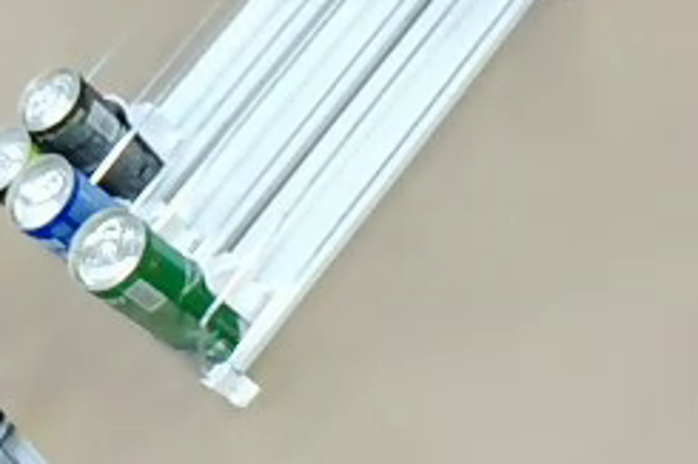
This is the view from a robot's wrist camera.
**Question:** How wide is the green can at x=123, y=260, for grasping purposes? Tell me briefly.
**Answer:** Something like 4.5 cm.

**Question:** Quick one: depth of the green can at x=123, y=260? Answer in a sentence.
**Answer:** The depth is 57.5 cm.

